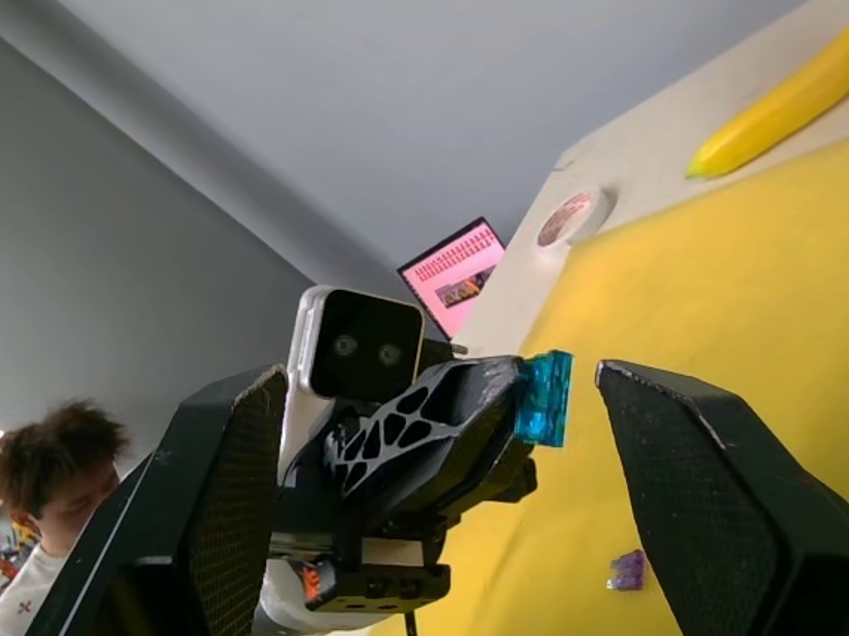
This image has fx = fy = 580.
<question>What is the longest dimension of the small blue fuse?</question>
<answer>A ruler laid along the small blue fuse would read about 1.8 cm.</answer>
<question>Tell me the distance from the camera to the small blue fuse.</question>
<answer>From the viewpoint of this photo, the small blue fuse is 11.1 cm away.</answer>
